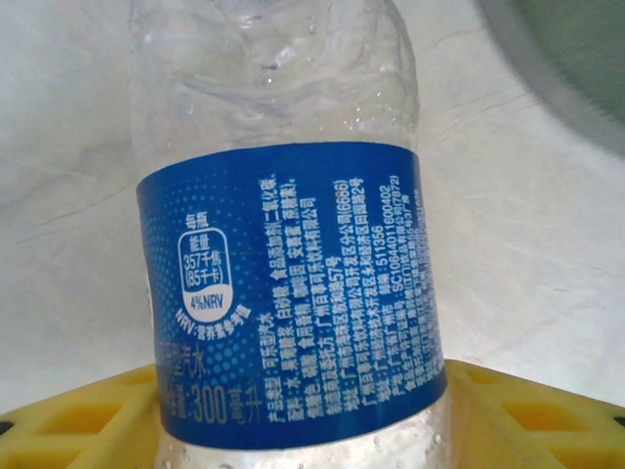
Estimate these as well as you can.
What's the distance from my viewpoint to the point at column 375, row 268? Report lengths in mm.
approx. 66 mm
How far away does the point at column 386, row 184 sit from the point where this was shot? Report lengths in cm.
approx. 7.0 cm
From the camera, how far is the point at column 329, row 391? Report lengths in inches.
approx. 2.4 in
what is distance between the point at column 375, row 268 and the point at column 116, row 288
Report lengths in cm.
approx. 10.5 cm
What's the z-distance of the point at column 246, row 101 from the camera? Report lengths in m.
approx. 0.082 m
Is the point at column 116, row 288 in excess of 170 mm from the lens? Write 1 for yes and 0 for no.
0
